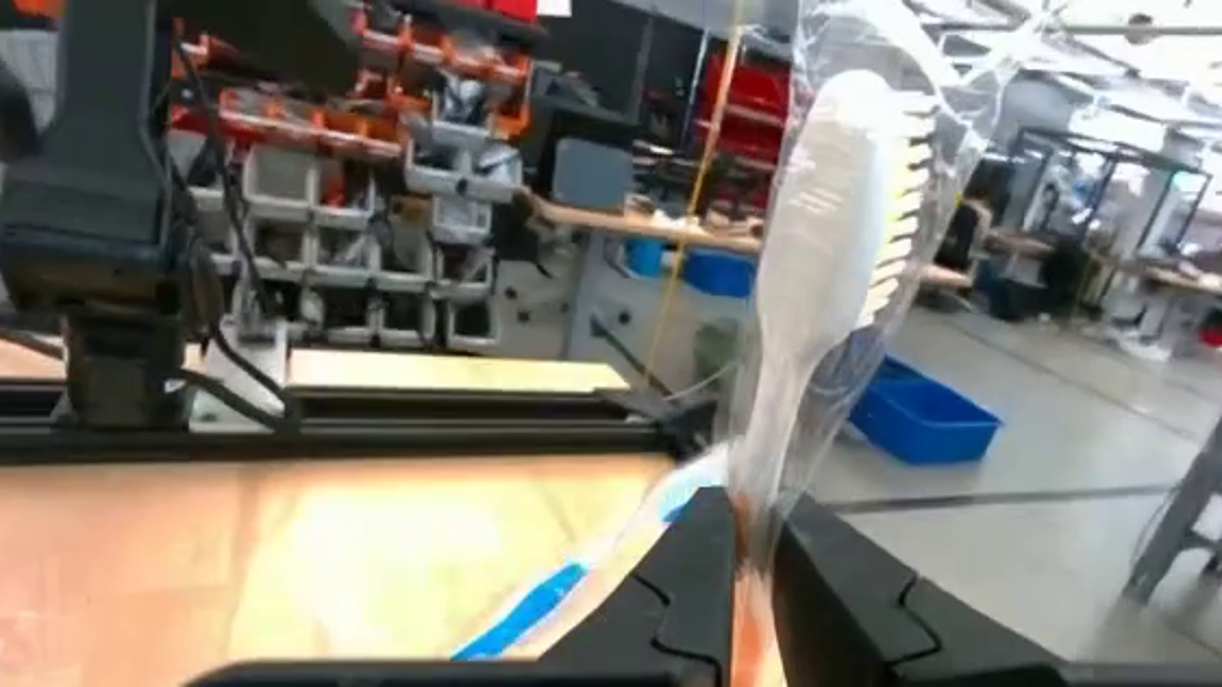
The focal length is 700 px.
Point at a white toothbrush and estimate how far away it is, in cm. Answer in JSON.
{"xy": [842, 229], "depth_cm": 8.4}
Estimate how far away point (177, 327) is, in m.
0.401
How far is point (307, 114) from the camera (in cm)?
177.3
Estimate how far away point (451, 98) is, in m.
1.838
